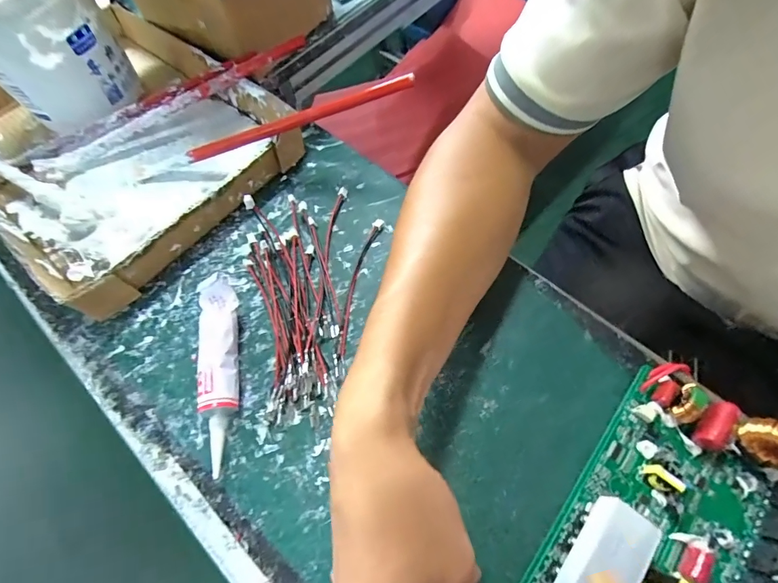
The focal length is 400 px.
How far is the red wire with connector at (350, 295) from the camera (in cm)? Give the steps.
Edge pixels: (378, 219), (336, 356)
True size ≈ 11.0 cm
Size in the image = sqrt((378 - 336)^2 + (356 - 219)^2) = 143 px
Depth = focal length * true size / size in the image = 400 * 11.0 / 143 = 30.8 cm
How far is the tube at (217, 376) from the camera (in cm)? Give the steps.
Edge pixels: (218, 273), (217, 478)
True size ≈ 14.3 cm
Size in the image = sqrt((218 - 217)^2 + (478 - 273)^2) = 205 px
Depth = focal length * true size / size in the image = 400 * 14.3 / 205 = 27.9 cm
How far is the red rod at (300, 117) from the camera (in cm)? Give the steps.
Edge pixels: (188, 157), (415, 78)
True size ≈ 19.4 cm
Size in the image = sqrt((415 - 188)^2 + (157 - 78)^2) = 240 px
Depth = focal length * true size / size in the image = 400 * 19.4 / 240 = 32.3 cm
